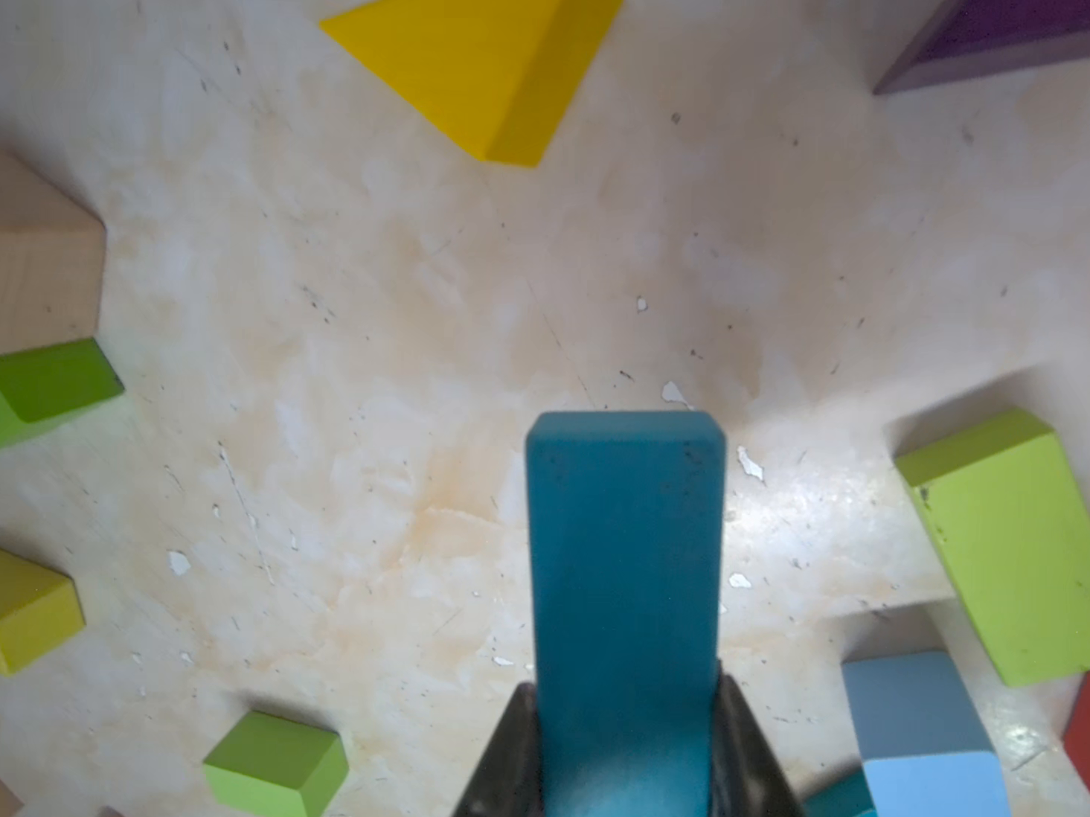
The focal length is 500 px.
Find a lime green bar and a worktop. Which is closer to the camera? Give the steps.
Lime green bar: pixel (1018, 551), depth ~ 11.6 cm
Worktop: pixel (462, 341), depth ~ 14.7 cm
Depths: 11.6 < 14.7
Closer: lime green bar
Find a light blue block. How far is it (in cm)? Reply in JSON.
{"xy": [925, 742], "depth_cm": 12.5}
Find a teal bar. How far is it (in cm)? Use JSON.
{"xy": [623, 551], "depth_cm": 7.7}
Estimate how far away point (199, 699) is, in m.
0.24
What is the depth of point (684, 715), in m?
0.08
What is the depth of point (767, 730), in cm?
17.1
